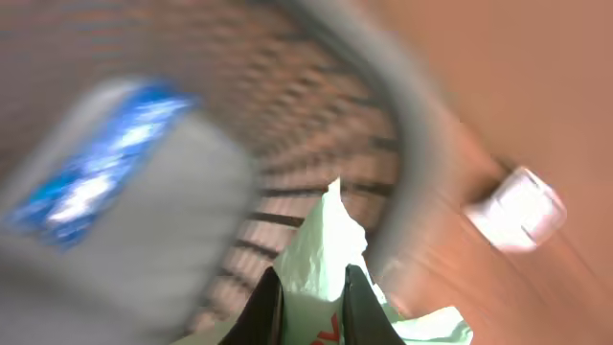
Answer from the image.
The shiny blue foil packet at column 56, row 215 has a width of 6.2 cm.
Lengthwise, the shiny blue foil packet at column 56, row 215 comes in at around 21.0 cm.
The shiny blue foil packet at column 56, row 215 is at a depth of 31.9 cm.
